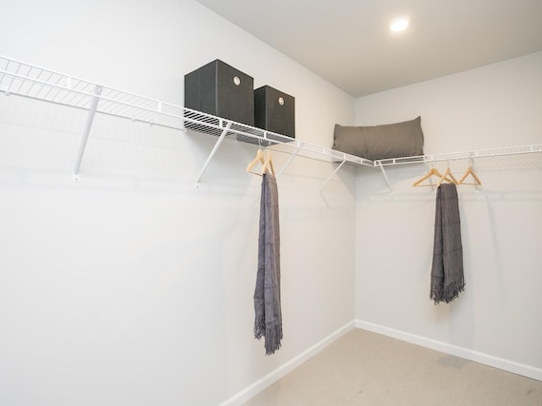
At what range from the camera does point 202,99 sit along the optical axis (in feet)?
4.93

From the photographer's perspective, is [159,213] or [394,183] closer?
[159,213]

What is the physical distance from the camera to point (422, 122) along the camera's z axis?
271cm

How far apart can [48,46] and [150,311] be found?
1217 millimetres

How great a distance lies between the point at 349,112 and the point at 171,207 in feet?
7.02

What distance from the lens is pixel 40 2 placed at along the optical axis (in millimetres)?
1190

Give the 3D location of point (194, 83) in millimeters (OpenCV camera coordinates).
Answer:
(-384, -606, 1551)

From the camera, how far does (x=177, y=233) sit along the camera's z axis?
1.62 metres

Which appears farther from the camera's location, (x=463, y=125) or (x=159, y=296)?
(x=463, y=125)

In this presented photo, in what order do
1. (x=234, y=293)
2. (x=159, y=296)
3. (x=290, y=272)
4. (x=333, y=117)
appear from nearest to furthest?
1. (x=159, y=296)
2. (x=234, y=293)
3. (x=290, y=272)
4. (x=333, y=117)

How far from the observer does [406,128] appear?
2.61 metres

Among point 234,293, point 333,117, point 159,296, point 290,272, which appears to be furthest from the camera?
point 333,117

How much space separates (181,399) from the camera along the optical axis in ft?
5.32

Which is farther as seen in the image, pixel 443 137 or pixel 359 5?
pixel 443 137

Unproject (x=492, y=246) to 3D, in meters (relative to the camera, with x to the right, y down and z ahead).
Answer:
(1.73, 0.34, 2.34)

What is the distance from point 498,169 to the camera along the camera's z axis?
232 centimetres

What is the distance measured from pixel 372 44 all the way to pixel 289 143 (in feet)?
2.99

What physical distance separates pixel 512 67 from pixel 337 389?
2.69m

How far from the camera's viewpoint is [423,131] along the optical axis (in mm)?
2701

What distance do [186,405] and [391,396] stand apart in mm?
1287

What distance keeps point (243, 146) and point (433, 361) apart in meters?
2.22

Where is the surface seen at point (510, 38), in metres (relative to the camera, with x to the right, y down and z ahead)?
(1.58, -1.09, 1.99)

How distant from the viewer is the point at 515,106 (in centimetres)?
226
